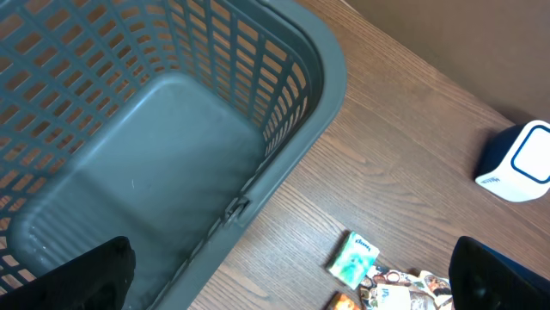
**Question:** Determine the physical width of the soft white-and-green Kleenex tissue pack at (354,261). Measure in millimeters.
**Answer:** 53 mm.

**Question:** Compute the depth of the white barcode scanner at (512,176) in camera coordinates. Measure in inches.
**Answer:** 18.2 in.

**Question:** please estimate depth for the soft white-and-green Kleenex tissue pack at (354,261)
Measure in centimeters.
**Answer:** 44.4 cm.

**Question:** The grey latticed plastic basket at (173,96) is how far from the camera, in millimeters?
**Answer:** 466 mm.

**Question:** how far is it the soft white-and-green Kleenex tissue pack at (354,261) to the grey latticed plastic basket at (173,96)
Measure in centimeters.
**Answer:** 40.1 cm.

